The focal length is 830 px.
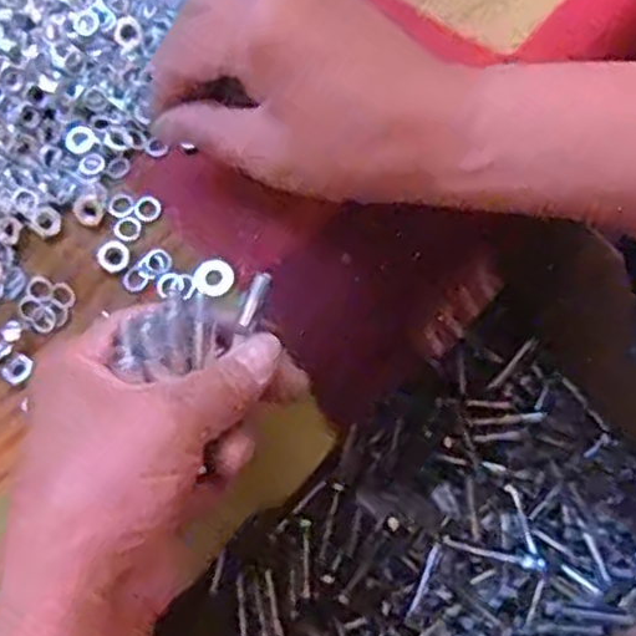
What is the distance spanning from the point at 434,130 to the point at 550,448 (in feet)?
1.197

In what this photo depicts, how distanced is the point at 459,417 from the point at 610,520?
0.402ft

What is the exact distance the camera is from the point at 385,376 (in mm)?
612

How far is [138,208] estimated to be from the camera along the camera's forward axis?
14.71 inches

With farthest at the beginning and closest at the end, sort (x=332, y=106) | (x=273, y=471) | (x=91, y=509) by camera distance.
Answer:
(x=273, y=471), (x=332, y=106), (x=91, y=509)

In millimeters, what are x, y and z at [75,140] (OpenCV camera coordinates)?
(-113, -83, 382)

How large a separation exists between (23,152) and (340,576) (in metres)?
0.354

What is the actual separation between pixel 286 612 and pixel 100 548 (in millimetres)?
352

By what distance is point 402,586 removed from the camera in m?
0.568

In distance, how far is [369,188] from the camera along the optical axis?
0.310 metres

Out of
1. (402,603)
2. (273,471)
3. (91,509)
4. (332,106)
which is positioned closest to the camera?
(91,509)

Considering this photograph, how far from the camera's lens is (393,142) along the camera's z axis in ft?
0.985

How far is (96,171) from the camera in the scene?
1.248ft

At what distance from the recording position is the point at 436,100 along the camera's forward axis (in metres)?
0.296

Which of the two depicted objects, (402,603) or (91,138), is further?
(402,603)

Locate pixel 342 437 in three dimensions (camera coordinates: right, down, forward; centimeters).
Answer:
(1.7, 8.6, 60.1)

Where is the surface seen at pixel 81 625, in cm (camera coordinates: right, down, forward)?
(-6.8, 8.8, 23.4)

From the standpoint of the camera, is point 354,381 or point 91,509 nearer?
point 91,509

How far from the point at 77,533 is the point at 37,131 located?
21.4 cm

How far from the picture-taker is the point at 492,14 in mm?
404

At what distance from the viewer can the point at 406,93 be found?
0.294 m

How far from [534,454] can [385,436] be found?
0.344 feet

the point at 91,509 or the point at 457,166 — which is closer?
the point at 91,509
